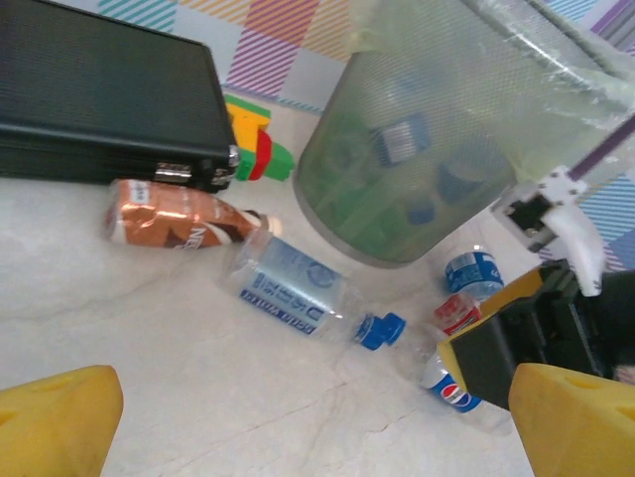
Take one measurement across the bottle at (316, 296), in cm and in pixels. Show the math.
True size ≈ 6.2 cm
Edge pixels: (297, 329), (332, 270)
Size in pixels = √((332 - 297)² + (329 - 270)²) = 69 px
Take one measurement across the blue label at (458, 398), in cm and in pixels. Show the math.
True size ≈ 4.1 cm
Edge pixels: (439, 382), (472, 409)
Size in pixels = √((472 - 439)² + (409 - 382)²) = 43 px
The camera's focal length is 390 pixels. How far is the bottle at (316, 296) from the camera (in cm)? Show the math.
Distance from the camera = focal length × true size / size in pixels = 390 × 6.2 / 69 = 35.0 cm
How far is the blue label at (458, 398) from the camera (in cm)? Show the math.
Distance from the camera = focal length × true size / size in pixels = 390 × 4.1 / 43 = 37.2 cm
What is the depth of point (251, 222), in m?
0.38
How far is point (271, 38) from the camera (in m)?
0.55
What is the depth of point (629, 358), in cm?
21.4
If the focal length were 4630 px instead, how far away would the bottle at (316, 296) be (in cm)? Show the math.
Distance from the camera = focal length × true size / size in pixels = 4630 × 6.2 / 69 = 416.0 cm
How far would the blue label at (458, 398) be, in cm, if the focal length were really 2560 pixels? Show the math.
Distance from the camera = focal length × true size / size in pixels = 2560 × 4.1 / 43 = 244.1 cm
